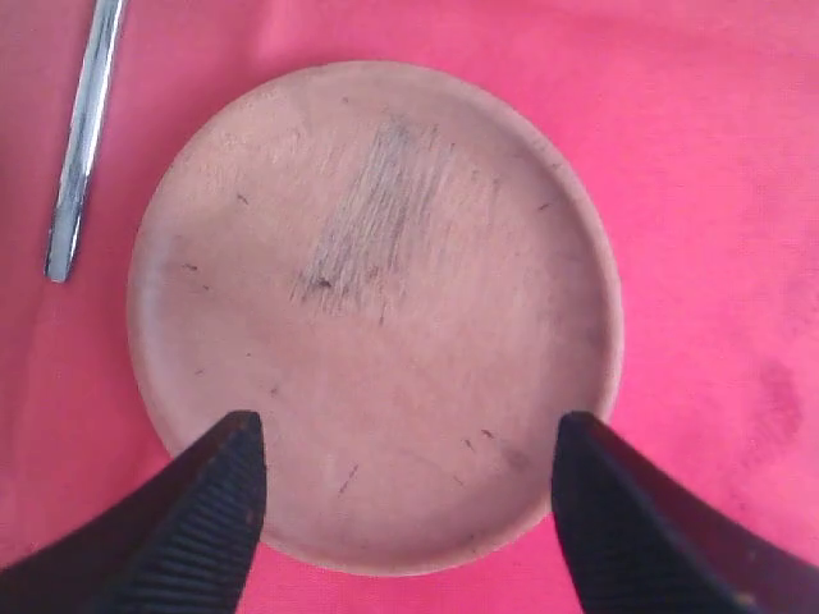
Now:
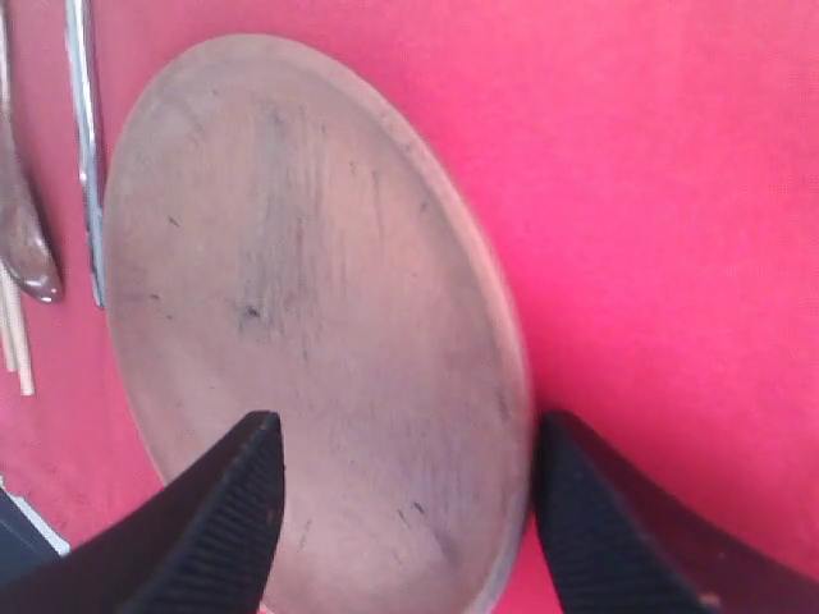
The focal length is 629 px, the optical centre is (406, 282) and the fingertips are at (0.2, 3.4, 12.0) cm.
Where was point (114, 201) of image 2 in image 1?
[179, 172]
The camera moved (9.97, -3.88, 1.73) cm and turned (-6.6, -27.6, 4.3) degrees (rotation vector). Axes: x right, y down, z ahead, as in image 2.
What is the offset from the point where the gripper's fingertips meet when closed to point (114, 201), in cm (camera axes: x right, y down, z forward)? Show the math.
Match in image 1: (179, 172)
Lens distortion: small
Corrected for the turn = (179, 172) rotated by (6.6, 27.6, -4.3) degrees = (480, 108)
Disparity in x = 480 - 114 = 366 px
Pixels from centre = 480 - 406 = 74 px
Depth = (focal length * move right - pixels from centre * move ahead) / disparity = (629 * 9.97 - 74 * 1.73) / 366 = (6271.13 - 128.02) / 366 = 6143.11 / 366 = 16.8 cm
Right of the camera = (x - centre x) * depth / focal length = (114 - 406) * 16.8 / 629 = -7.8 cm
Down from the camera = (y - centre y) * depth / focal length = (201 - 282) * 16.8 / 629 = -2.2 cm
From the fingertips = (right, down, depth) - fingertips = (-7.8, -2.2, 16.8) - (0.2, 3.4, 12.0) = (-8.0, -5.6, 4.8) cm
Between the fingers? no
